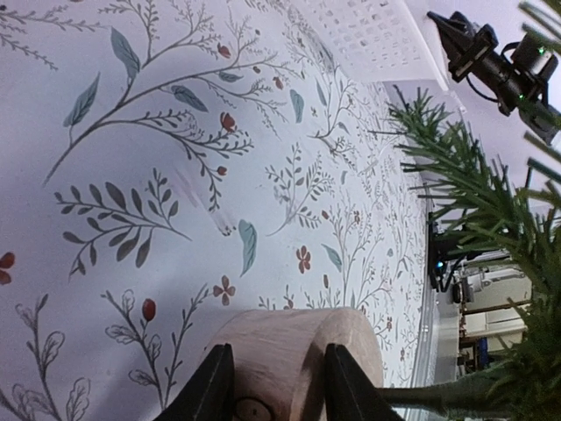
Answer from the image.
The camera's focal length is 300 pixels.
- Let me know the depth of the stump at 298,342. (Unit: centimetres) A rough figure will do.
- Around 9 centimetres
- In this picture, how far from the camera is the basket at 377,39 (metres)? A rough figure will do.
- Around 0.26 metres
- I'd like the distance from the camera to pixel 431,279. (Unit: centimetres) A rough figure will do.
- Around 51 centimetres
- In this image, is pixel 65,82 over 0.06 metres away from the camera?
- Yep
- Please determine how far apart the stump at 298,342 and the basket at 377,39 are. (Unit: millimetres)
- Around 291 millimetres
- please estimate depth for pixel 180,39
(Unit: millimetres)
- Around 140 millimetres
